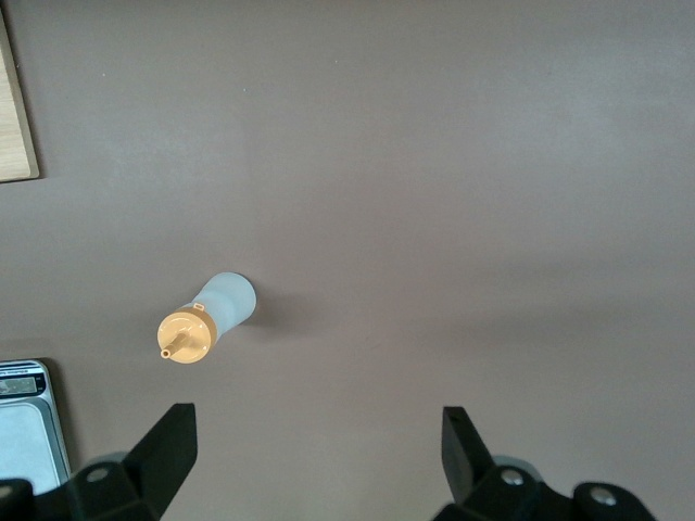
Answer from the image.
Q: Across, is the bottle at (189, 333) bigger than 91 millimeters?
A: no
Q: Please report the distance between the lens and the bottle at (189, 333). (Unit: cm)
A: ~40.4 centimeters
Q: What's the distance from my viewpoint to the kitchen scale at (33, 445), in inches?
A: ~22.3 inches
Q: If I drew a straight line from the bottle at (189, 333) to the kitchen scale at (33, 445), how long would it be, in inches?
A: ~14.5 inches
